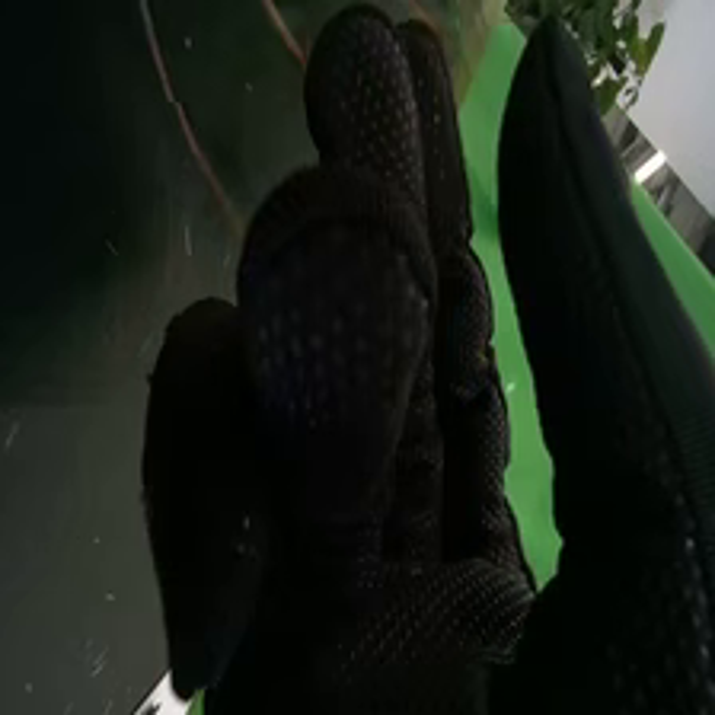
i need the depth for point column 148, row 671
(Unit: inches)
8.6 inches

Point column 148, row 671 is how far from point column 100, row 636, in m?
0.069 metres

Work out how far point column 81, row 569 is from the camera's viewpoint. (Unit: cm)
13.5 centimetres

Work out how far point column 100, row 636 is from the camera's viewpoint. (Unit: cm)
16.1 centimetres

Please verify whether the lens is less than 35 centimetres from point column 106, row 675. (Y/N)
Y

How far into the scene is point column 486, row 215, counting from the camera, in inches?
49.0 inches

